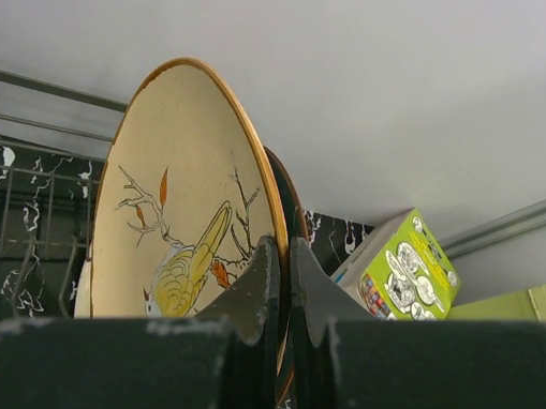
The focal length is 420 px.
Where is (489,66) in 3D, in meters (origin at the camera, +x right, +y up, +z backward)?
(0.179, 0.114, -0.334)

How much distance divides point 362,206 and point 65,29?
40.6cm

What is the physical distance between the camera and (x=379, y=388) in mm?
30

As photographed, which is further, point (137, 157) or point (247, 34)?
point (247, 34)

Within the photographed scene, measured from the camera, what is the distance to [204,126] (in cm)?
18.6

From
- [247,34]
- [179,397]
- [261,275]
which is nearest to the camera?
[179,397]

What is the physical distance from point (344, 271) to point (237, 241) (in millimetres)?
376

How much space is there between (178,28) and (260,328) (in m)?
0.263

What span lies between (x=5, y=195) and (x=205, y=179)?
0.258 m

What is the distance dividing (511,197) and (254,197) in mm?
538

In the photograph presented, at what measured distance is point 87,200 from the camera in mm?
396

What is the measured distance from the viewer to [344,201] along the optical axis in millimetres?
555

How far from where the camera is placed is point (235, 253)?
0.549ft

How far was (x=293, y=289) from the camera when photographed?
0.097 meters

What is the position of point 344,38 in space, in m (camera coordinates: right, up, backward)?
(0.052, 0.121, -0.299)

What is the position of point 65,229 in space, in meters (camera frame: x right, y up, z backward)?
(-0.182, -0.022, -0.375)

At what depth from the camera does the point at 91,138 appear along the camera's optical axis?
39.4cm

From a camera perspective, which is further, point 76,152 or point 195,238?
point 76,152

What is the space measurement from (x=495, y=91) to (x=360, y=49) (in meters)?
0.144

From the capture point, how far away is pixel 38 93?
33.3cm

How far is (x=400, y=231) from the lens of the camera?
545 mm

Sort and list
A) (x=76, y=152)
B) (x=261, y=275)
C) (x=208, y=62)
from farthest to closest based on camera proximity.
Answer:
(x=76, y=152) → (x=208, y=62) → (x=261, y=275)

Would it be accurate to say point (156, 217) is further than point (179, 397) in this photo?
Yes
